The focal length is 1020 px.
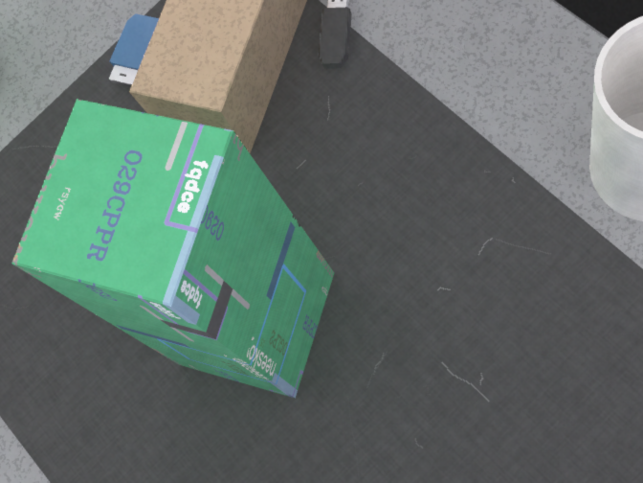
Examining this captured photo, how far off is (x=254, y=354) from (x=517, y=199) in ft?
0.593

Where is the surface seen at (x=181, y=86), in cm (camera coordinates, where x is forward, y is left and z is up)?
(56.8, 7.8, 8.6)

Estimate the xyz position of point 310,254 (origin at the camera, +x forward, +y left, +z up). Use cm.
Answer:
(52.6, 0.6, -0.7)

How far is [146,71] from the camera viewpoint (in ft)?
1.892

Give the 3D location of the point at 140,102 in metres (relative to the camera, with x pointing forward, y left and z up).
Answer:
(0.586, 0.104, 0.080)

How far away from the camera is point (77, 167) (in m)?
0.408

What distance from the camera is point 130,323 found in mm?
466

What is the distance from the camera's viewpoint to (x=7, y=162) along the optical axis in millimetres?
648

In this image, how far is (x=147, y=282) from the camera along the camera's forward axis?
0.385 m

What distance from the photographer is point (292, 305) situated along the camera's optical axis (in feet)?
1.692

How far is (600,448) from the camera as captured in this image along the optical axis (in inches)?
20.22

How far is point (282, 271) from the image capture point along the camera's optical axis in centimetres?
49.1

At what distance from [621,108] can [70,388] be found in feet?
1.132

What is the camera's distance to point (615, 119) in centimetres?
46.0

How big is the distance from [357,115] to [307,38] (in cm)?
6.3

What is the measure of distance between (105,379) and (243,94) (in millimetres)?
181
